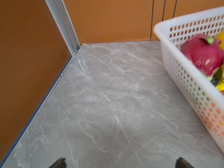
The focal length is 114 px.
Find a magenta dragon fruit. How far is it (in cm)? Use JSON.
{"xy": [203, 52], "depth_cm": 23.2}
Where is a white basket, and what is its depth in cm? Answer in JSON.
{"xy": [208, 114], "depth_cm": 18.5}
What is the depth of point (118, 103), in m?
0.283
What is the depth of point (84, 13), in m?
0.431
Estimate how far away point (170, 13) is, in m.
0.396
